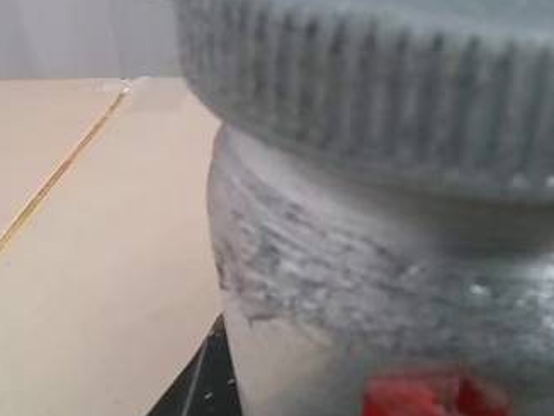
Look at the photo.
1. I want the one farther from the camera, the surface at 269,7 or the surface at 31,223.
the surface at 31,223
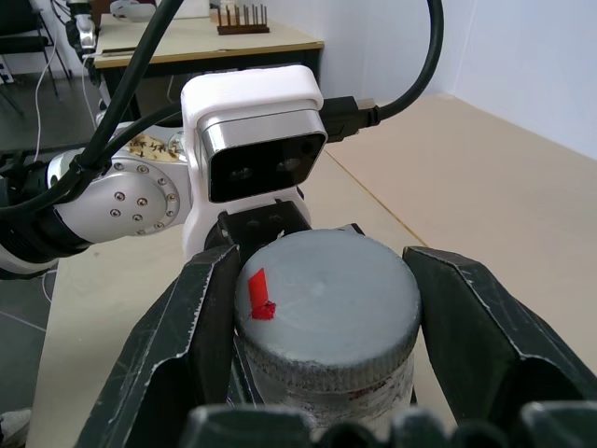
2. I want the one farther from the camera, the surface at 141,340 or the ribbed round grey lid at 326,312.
the ribbed round grey lid at 326,312
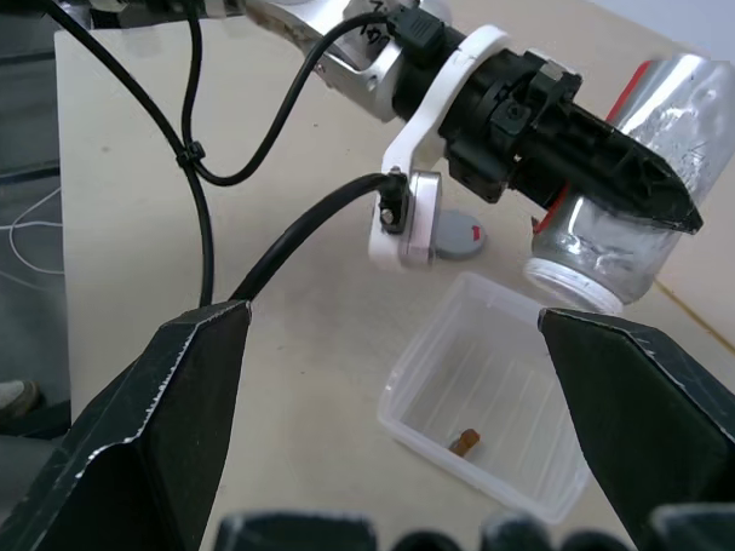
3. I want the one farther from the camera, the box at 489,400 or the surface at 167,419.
the box at 489,400
